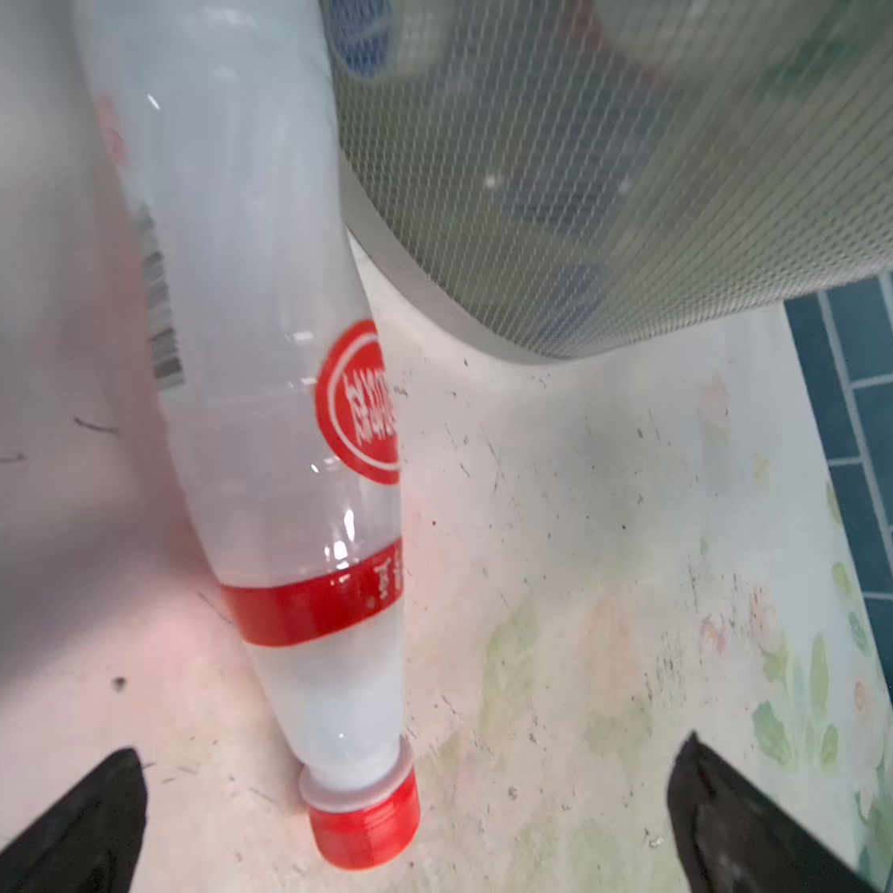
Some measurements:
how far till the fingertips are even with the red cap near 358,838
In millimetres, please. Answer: Around 25mm forward.
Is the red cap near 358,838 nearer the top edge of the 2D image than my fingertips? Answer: No.
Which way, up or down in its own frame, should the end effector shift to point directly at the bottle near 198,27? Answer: Shift up.
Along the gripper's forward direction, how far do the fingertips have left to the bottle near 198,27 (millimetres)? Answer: Estimated 66mm.
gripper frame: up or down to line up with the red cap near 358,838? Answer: The gripper should go down.
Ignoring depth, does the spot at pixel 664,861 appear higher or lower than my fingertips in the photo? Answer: In the photo, the spot at pixel 664,861 appears lower than the fingertips.
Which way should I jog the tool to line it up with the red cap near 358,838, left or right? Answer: The answer is left.
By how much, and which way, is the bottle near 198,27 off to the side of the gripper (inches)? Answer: About 1.5in left.
